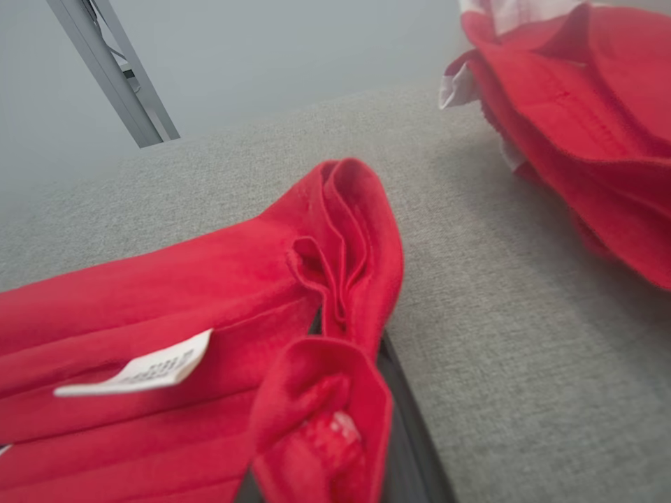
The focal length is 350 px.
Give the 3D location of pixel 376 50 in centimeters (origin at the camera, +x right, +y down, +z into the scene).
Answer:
(6.2, -30.7, 54.7)

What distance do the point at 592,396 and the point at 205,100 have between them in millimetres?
636

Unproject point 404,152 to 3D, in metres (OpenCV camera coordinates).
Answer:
(0.038, -0.055, 0.197)

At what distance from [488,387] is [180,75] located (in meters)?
0.625

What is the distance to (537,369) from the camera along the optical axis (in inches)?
3.65

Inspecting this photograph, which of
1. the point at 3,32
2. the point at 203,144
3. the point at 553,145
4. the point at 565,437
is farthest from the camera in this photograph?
the point at 3,32

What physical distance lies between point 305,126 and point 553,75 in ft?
0.588

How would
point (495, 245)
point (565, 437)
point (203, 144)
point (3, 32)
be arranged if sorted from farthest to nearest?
point (3, 32) → point (203, 144) → point (495, 245) → point (565, 437)

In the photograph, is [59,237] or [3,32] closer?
[59,237]

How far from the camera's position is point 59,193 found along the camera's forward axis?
270mm

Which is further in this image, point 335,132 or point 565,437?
point 335,132

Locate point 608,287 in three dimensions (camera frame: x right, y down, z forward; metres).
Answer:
(0.087, 0.011, 0.107)

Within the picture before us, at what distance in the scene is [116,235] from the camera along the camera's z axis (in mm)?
191

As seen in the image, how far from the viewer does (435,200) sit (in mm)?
157

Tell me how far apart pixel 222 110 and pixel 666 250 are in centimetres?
62.3

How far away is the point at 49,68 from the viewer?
52.2 cm

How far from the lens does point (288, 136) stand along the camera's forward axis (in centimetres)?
25.3

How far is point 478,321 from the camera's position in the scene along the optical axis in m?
0.108

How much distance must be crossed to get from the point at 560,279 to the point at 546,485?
0.213ft

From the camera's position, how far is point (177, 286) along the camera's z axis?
0.134m

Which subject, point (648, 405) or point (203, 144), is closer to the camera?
point (648, 405)

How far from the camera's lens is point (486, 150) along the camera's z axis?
7.10 inches

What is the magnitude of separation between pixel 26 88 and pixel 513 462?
0.754m
